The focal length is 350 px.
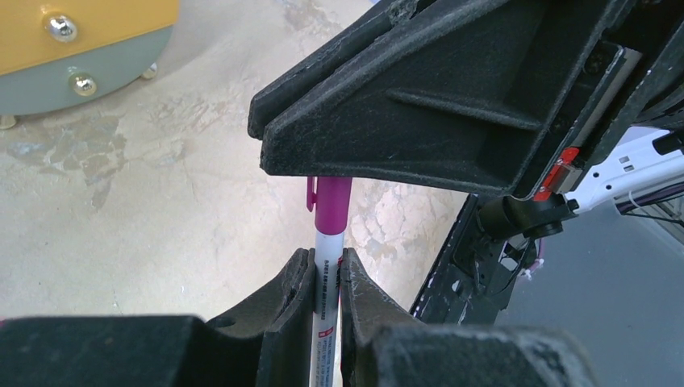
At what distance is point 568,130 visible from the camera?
9.9 centimetres

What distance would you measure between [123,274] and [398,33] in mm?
382

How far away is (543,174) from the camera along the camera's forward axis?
106 mm

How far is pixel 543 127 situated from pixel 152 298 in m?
0.386

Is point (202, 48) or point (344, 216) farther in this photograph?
point (202, 48)

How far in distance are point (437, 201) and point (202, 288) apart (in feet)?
1.157

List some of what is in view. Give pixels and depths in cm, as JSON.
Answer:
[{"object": "magenta cap", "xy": [334, 204], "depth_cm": 11.2}, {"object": "pen", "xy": [326, 291], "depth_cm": 12.5}]

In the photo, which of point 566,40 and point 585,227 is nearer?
point 566,40

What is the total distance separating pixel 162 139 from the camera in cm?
42.0

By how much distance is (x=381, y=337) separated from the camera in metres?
0.034

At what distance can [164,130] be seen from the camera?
42.4 centimetres

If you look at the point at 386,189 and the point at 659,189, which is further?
the point at 659,189

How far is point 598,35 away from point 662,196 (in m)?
0.767

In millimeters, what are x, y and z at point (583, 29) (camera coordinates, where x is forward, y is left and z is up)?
(89, -61, 43)

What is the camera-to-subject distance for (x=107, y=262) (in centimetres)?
35.4

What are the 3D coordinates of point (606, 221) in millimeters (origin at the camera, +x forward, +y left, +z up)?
(671, -508, -47)

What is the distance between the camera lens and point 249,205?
430 millimetres

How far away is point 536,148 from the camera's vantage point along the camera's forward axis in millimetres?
105
